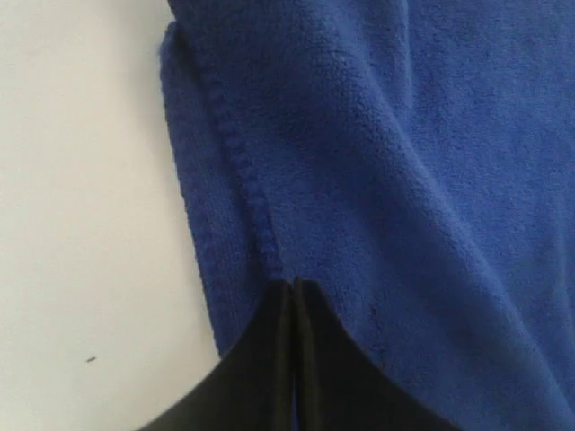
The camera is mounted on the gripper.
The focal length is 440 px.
* **pixel [427, 97] distance from lens:** 5.7 inches
* **pixel [505, 15] distance to camera:** 6.2 inches
* **3D distance between pixel [495, 39] and pixel [199, 35]:** 4.1 inches
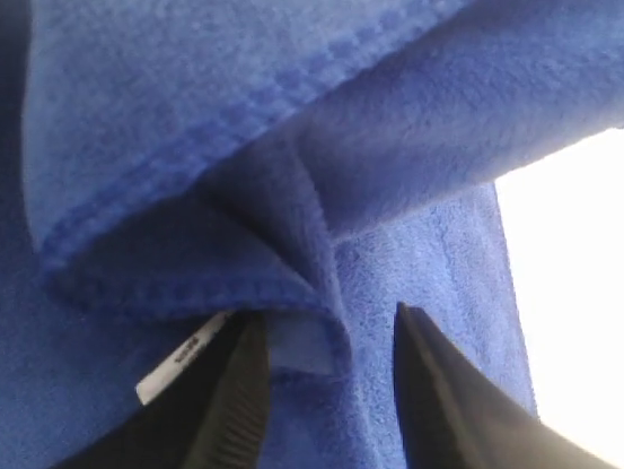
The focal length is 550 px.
* **pixel [315, 281] distance from lens:** 4.3 inches
* **pixel [464, 466] distance to camera:** 3.3 inches
* **3D distance between pixel [100, 374] and pixel [124, 85]:** 2.5 inches
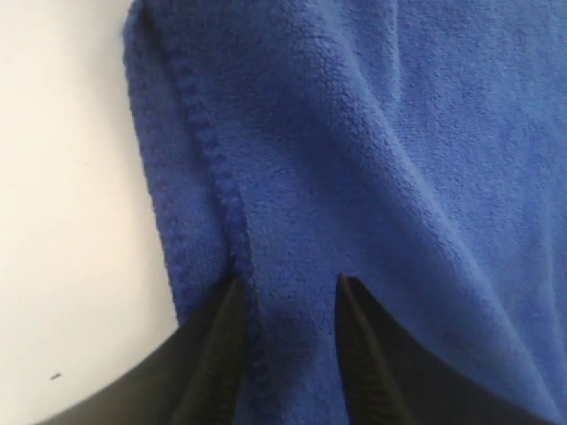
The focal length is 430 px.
* **pixel [241, 382] distance from lens:** 4.6 inches
* **pixel [439, 42] distance to camera:** 5.3 inches
* **3D distance between pixel [241, 382] and pixel [357, 380]:** 1.6 inches
